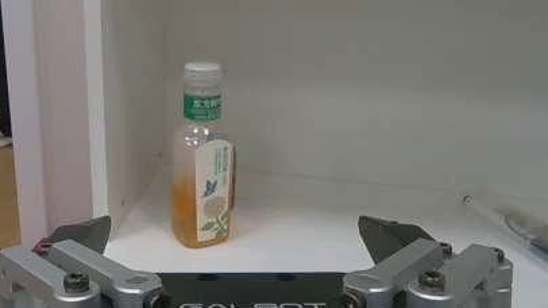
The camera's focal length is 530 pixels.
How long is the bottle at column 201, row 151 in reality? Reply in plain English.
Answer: The true length of the bottle at column 201, row 151, not its pixel size, is 0.205m.
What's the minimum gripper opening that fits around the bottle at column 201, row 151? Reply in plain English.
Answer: Edge to edge, the bottle at column 201, row 151 spans 0.066m.
